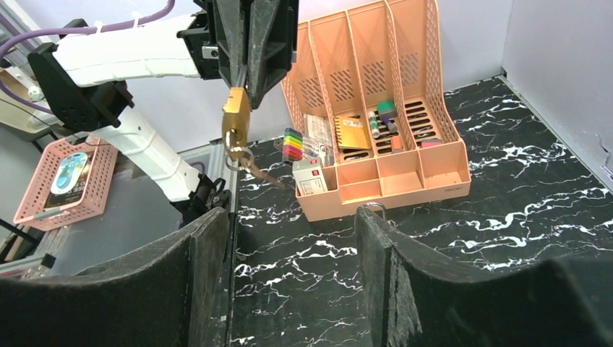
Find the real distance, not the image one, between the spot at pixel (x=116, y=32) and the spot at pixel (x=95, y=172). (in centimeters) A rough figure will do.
~66 centimeters
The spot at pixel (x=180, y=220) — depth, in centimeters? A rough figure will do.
~77 centimeters
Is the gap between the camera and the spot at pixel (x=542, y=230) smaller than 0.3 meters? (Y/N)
N
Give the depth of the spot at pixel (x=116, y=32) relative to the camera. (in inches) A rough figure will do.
~15 inches
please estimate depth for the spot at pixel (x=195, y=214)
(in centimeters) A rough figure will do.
~63 centimeters
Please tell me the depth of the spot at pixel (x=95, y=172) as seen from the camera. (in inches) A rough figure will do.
~35 inches
